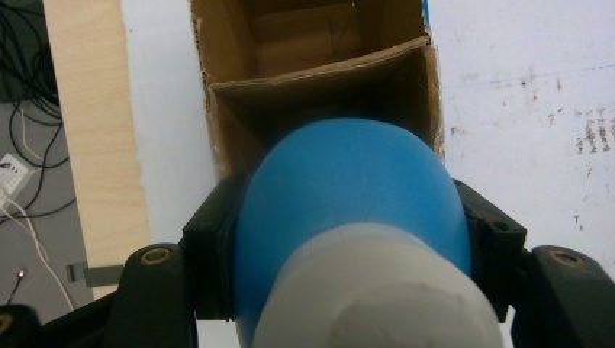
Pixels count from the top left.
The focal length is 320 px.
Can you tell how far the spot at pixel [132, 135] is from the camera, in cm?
32.1 centimetres

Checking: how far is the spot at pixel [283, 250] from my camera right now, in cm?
7.0 centimetres

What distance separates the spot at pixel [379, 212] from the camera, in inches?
2.8 inches

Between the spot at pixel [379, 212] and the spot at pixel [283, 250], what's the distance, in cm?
2.3 centimetres

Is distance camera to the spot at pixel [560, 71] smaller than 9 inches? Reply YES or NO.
NO

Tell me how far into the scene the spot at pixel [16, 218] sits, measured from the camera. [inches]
40.3 inches

